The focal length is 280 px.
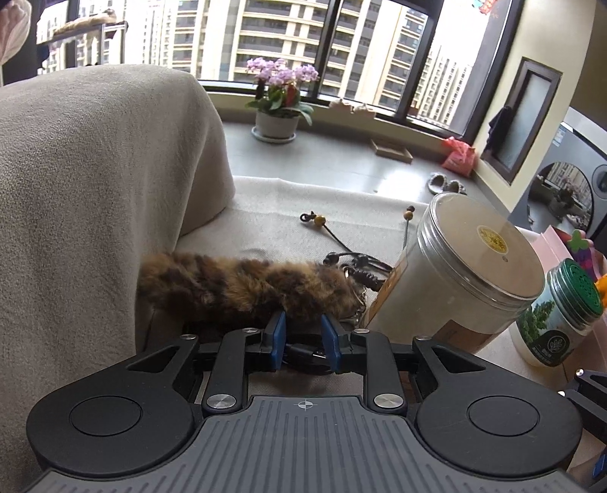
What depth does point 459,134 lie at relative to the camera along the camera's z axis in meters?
2.058

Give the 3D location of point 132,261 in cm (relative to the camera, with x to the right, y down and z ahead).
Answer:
(-8.5, 0.6, 12.1)

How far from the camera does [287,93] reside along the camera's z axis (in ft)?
4.805

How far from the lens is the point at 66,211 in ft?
0.224

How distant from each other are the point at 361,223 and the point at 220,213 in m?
0.136

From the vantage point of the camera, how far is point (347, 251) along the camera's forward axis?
24.6 centimetres

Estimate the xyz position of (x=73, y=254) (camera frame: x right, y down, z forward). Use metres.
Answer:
(-0.080, 0.002, 0.073)

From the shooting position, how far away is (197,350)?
0.087 metres

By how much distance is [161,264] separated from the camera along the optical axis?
14.4 centimetres

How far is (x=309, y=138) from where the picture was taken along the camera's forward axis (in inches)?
70.04

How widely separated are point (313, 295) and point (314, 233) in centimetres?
9.2

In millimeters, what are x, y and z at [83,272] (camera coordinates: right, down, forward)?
(-81, 9, 80)

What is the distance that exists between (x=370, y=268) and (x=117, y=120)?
20.7cm

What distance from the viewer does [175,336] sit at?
0.157 meters

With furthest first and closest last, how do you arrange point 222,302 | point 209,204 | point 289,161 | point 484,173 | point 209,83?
point 484,173
point 209,83
point 289,161
point 209,204
point 222,302

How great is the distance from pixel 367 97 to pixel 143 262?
215.8 cm

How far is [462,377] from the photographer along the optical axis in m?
0.063

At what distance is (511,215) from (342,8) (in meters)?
1.821

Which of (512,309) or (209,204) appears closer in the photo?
(512,309)

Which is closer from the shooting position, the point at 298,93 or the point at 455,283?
the point at 455,283

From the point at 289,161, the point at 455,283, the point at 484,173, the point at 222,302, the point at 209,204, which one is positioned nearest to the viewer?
the point at 455,283

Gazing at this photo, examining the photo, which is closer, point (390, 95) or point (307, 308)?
point (307, 308)

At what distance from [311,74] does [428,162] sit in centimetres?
112.8
